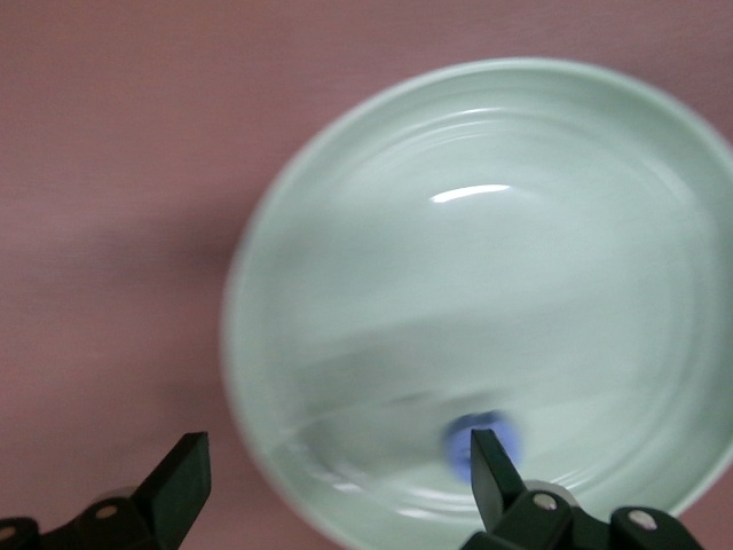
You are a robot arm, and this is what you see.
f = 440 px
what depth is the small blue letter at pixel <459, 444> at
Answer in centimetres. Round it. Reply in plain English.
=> Looking through the camera, the small blue letter at pixel <459, 444> is about 19 cm away.
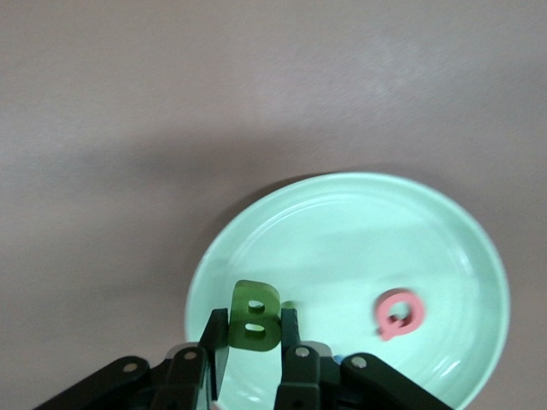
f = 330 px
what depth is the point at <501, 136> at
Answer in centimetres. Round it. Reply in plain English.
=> Looking through the camera, the point at <501, 136> is about 20 cm away.
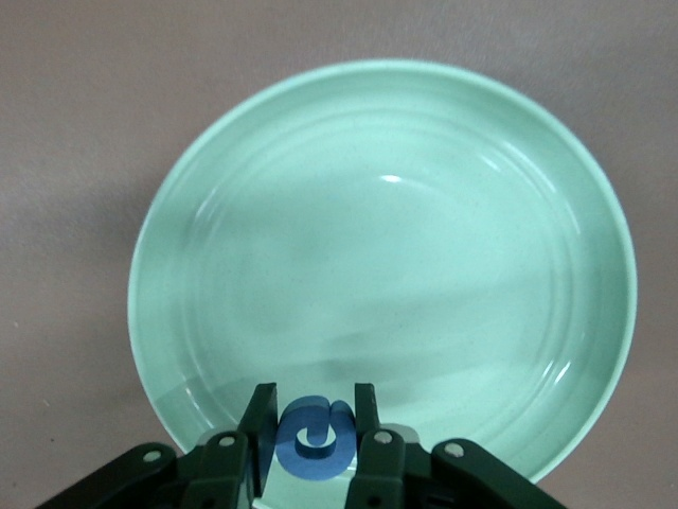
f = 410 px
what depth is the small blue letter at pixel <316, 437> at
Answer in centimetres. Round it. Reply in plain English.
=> Looking through the camera, the small blue letter at pixel <316, 437> is about 15 cm away.
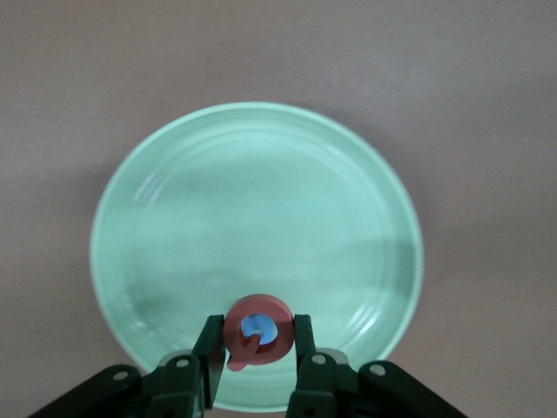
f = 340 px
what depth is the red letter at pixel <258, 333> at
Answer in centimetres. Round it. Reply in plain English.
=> Looking through the camera, the red letter at pixel <258, 333> is about 15 cm away.
